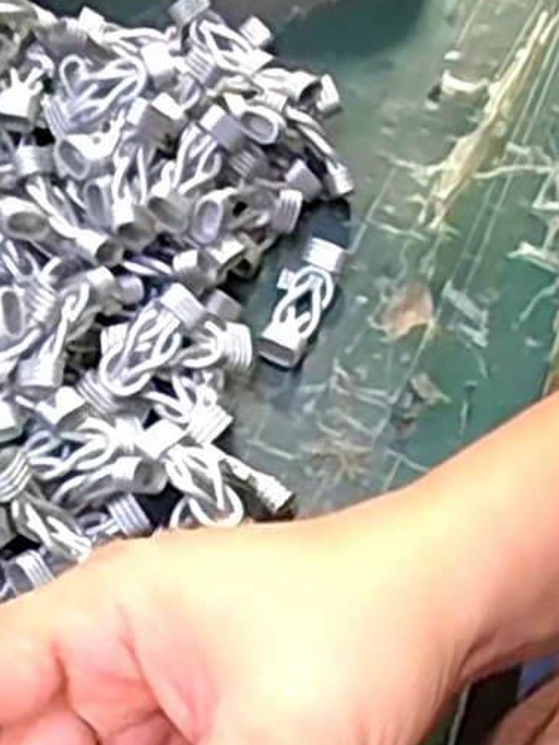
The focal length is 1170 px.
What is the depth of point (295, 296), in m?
0.370
